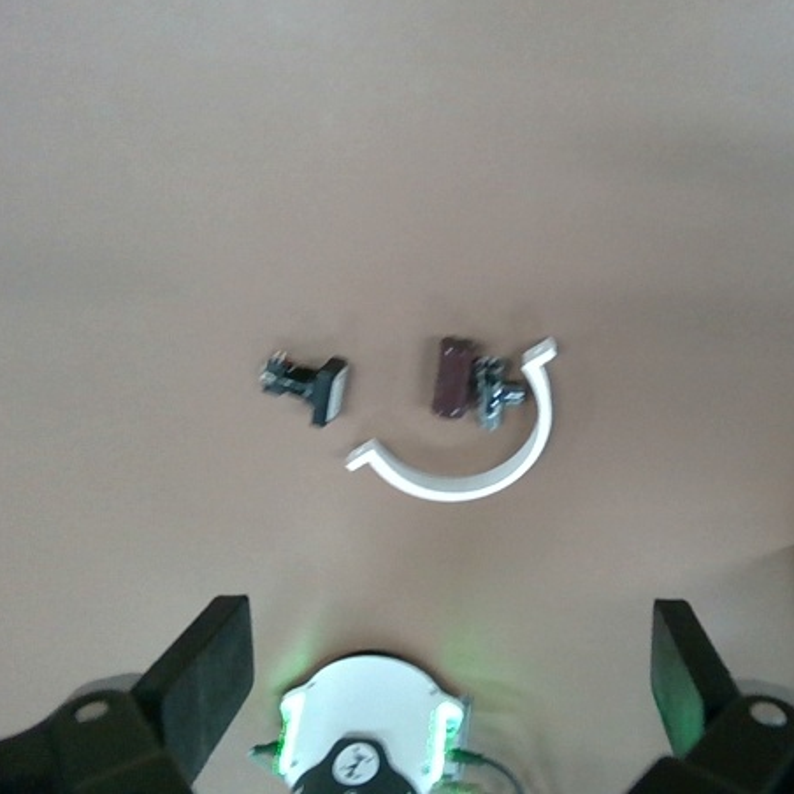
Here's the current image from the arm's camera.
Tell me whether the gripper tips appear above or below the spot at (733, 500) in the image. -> below
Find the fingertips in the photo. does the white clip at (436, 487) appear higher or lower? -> higher
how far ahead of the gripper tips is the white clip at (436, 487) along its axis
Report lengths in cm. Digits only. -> 42.0
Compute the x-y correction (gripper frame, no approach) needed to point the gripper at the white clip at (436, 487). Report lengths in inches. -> left: 1.6, down: 2.7
